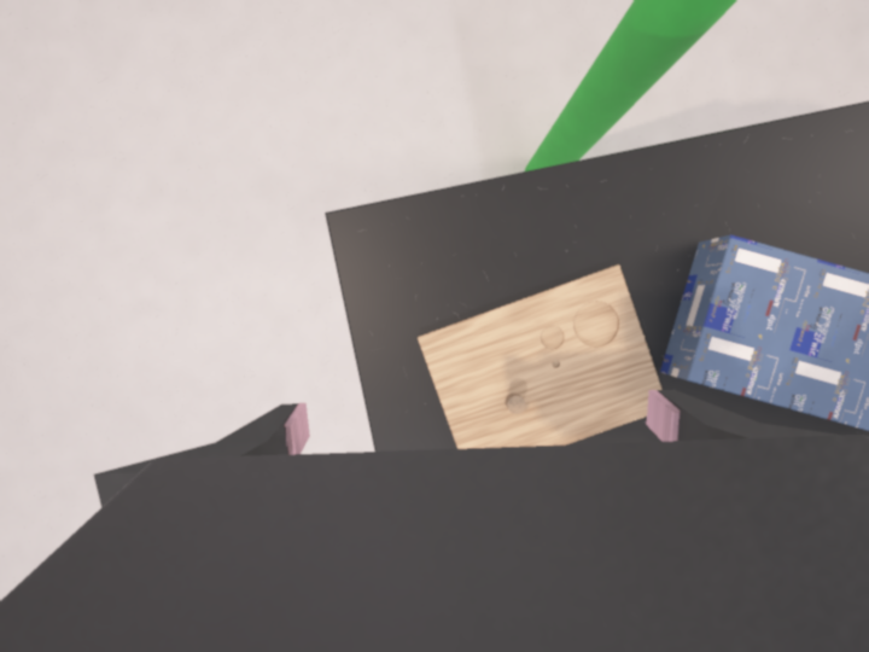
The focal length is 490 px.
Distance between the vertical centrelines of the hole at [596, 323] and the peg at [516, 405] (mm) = 93
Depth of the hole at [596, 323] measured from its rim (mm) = 4
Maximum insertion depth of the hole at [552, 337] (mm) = 4
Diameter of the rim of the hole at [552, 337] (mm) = 20
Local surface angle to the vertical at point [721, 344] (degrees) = 90
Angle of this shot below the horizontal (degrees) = 87
